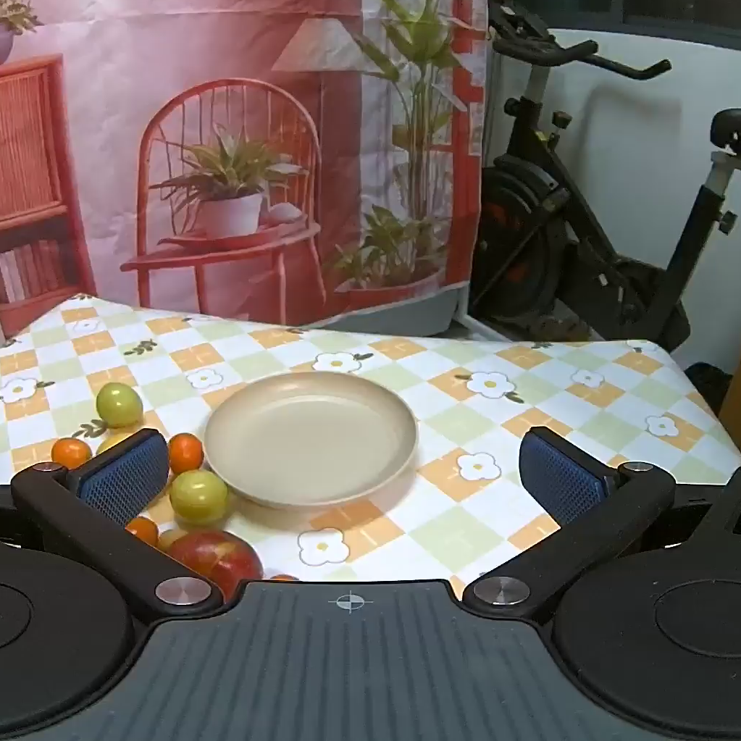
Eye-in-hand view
### Which side edge, right or left, would the red apple leave the frame through if it took the shortest horizontal path out?
left

### If you counted objects on each side of the photo's vertical midline, which side's count, left or right, would leave out the orange seen at (185, 451)?
right

### If the red apple were slid straight up to the top edge of the photo, would it still be in the right half?
no

